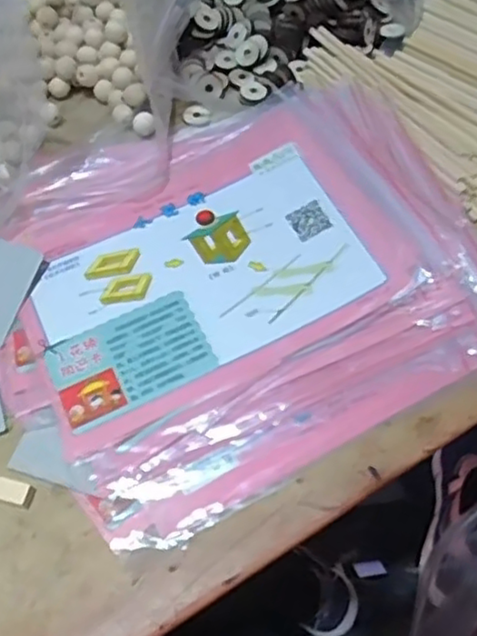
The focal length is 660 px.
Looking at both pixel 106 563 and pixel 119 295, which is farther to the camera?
pixel 119 295

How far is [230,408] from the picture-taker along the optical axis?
365 mm

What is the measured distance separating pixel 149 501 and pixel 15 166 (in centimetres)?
23.5

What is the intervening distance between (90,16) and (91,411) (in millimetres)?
298

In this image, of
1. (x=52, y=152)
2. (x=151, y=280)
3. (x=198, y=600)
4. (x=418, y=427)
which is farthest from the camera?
(x=52, y=152)

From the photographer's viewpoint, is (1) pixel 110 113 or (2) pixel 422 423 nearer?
(2) pixel 422 423

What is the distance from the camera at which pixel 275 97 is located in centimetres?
44.7

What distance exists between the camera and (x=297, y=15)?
47.6 centimetres

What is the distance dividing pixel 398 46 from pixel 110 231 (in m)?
0.251

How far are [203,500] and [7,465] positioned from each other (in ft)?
0.343

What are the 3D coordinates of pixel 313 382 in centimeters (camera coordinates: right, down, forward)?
(4.2, 3.6, 37.1)

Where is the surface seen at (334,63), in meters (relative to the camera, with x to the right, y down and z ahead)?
(0.069, -0.183, 0.459)

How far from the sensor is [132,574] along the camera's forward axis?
1.088 ft

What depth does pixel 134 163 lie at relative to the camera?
43.1cm

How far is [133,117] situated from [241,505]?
0.265 meters

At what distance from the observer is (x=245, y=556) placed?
0.334 meters

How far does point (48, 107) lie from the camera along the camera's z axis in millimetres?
448

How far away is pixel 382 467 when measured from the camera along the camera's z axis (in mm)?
355

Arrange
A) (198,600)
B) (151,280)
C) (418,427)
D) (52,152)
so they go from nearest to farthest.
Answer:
(198,600)
(418,427)
(151,280)
(52,152)

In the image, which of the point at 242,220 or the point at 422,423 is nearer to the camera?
the point at 422,423

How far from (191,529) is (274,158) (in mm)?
230

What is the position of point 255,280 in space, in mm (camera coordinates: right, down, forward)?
(10, -23, 397)

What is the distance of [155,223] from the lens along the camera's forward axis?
0.414 metres
